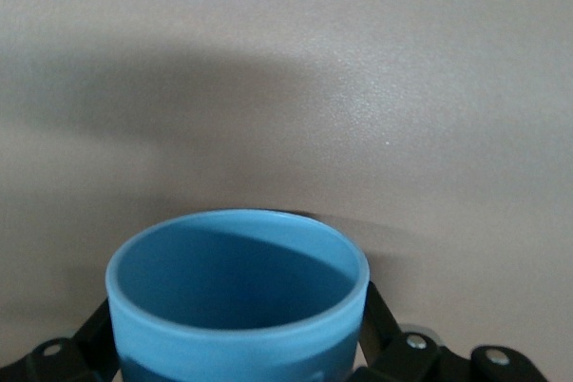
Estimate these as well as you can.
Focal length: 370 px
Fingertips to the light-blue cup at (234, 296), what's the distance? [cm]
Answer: Around 1.2 cm
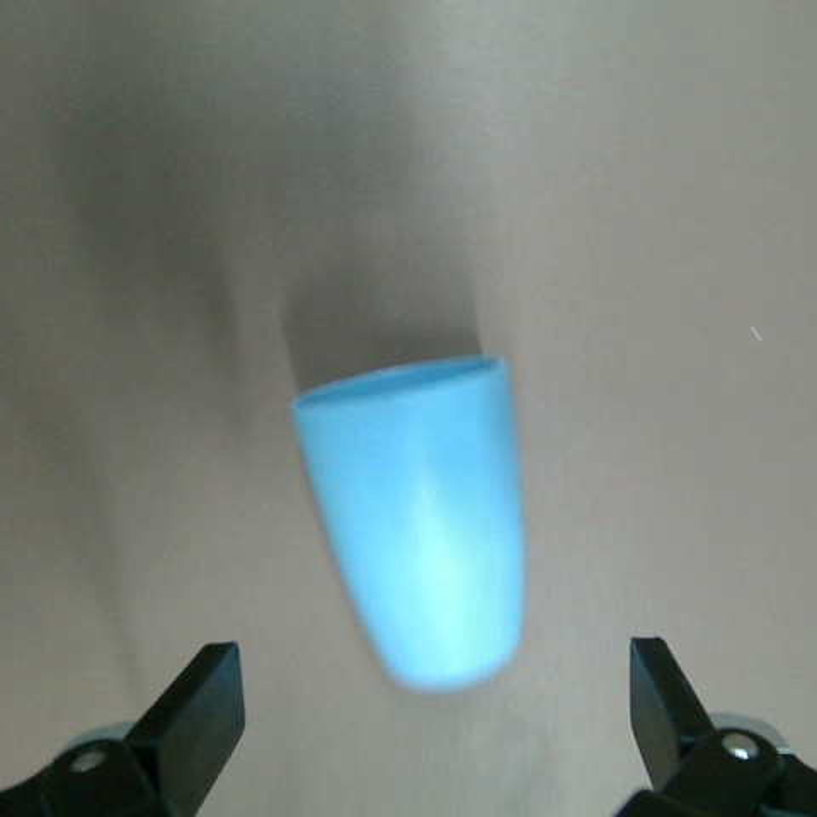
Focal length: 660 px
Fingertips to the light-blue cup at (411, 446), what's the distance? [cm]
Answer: Around 6.1 cm
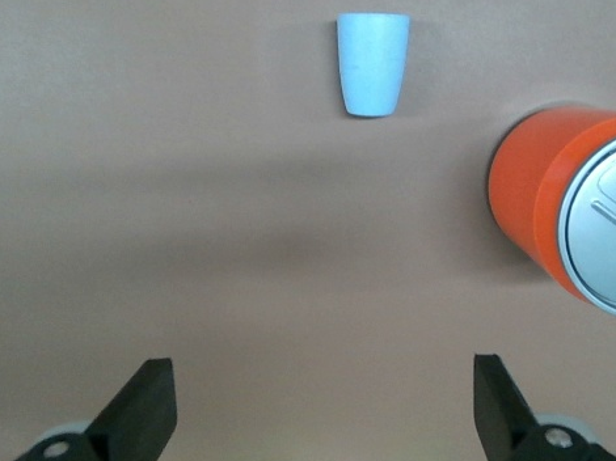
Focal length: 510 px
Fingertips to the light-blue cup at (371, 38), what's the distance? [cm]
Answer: Around 40.3 cm
